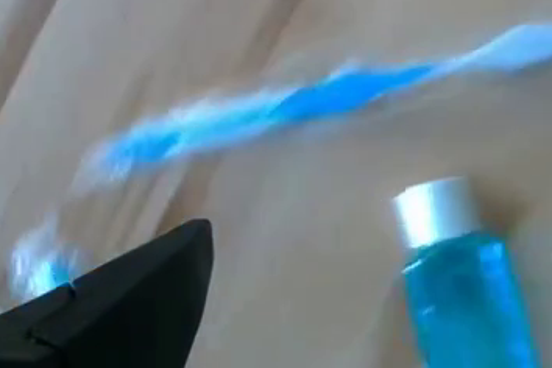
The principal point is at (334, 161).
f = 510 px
Prompt: What is the vector from the point where the gripper's fingertips close together to the teal white-capped tube? Camera axes: x forward, y left, z up. Unit: inches.
Response: (2.4, -1.3, -1.0)

